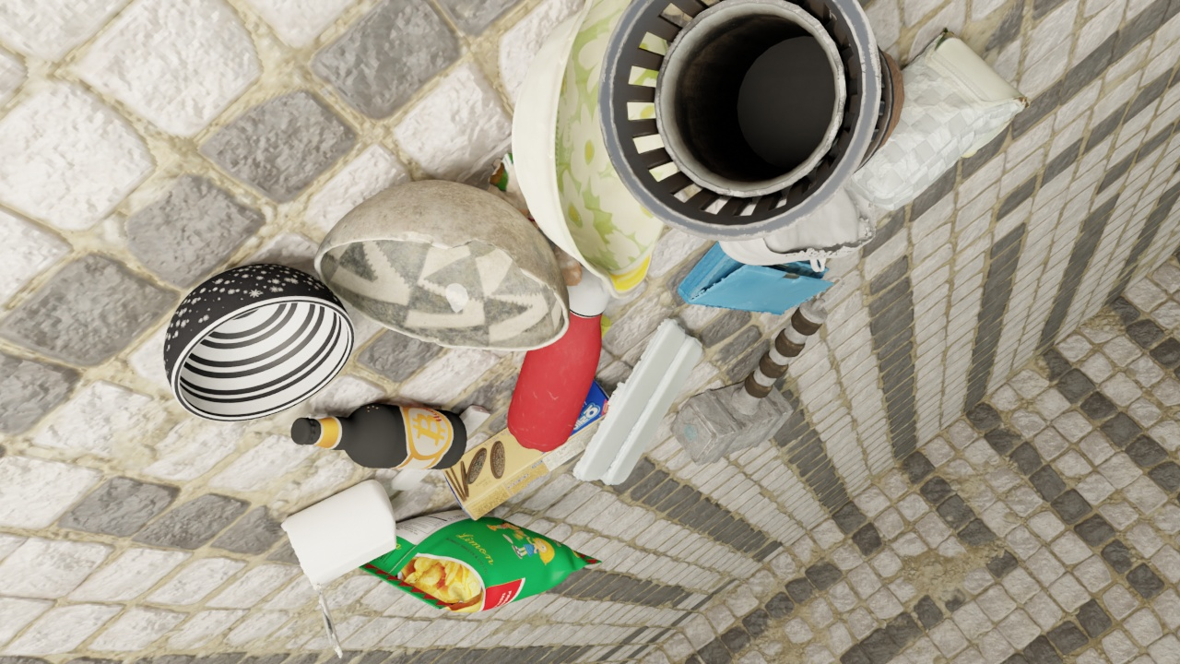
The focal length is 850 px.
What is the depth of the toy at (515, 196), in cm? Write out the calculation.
Edge pixels: (495, 165), (571, 285)
Actual span parallel to the image plane ≈ 10.7 cm
Apparent span = √((571 − 495)² + (285 − 165)²) = 142 px
Distance from the camera = focal length × actual span / apparent span = 850 × 10.7 / 142 = 64.0 cm
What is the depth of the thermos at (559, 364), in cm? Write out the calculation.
Edge pixels: (595, 275), (525, 448)
Actual span parallel to the image plane ≈ 18.5 cm
Apparent span = √((595 − 525)² + (448 − 275)²) = 187 px
Distance from the camera = focal length × actual span / apparent span = 850 × 18.5 / 187 = 84.1 cm
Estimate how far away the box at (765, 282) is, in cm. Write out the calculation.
Edge pixels: (690, 271), (829, 288)
Actual span parallel to the image plane ≈ 16.5 cm
Apparent span = √((829 − 690)² + (288 − 271)²) = 140 px
Distance from the camera = focal length × actual span / apparent span = 850 × 16.5 / 140 = 100.2 cm
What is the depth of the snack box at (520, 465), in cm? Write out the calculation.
Edge pixels: (454, 496), (607, 397)
Actual span parallel to the image plane ≈ 21.2 cm
Apparent span = √((607 − 454)² + (496 − 397)²) = 182 px
Distance from the camera = focal length × actual span / apparent span = 850 × 21.2 / 182 = 99.0 cm
